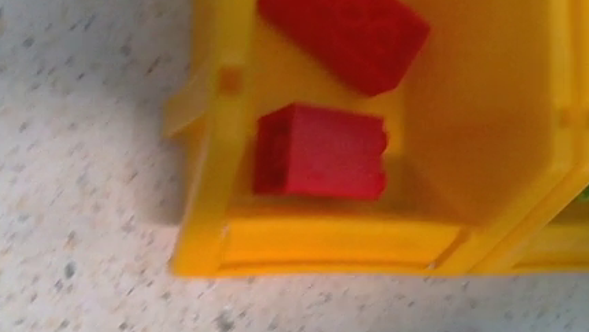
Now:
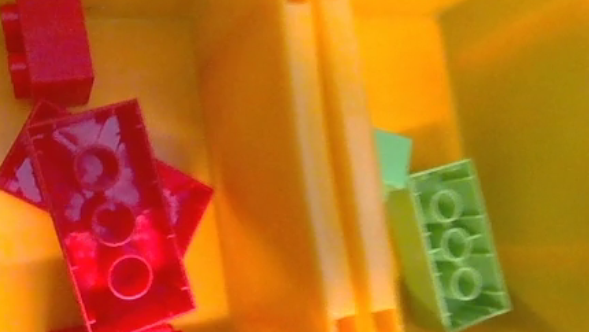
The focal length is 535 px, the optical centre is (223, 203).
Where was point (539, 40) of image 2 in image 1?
out of view
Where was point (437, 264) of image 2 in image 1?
hidden
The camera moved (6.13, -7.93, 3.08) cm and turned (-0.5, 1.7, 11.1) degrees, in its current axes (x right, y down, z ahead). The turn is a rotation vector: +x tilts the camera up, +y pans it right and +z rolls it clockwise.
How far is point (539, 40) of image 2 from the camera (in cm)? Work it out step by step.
Same point in image 1: out of view, so can't triangulate
Depth ≈ 20.6 cm
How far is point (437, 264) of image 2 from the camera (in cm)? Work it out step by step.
Same point in image 1: hidden, so can't triangulate
Depth ≈ 22.1 cm
